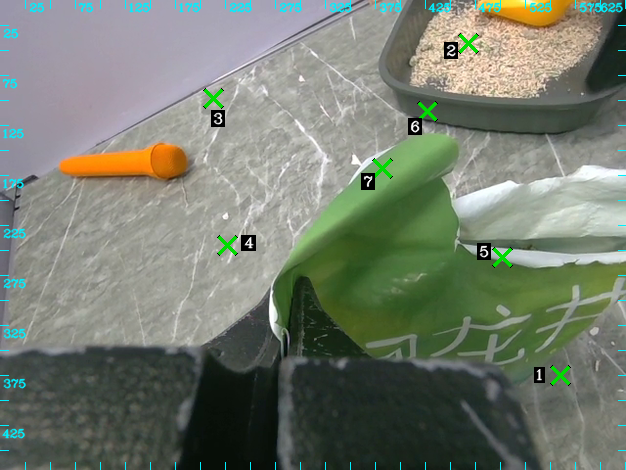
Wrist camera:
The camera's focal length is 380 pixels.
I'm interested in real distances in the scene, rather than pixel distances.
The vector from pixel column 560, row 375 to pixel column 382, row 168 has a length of 0.285 meters.
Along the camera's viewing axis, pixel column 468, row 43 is 0.508 meters out.
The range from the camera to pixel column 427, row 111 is 0.451 meters.
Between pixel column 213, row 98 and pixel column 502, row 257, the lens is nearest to pixel column 502, row 257.
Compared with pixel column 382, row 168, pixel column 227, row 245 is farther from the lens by 0.339 meters.
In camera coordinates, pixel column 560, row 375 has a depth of 0.305 meters.
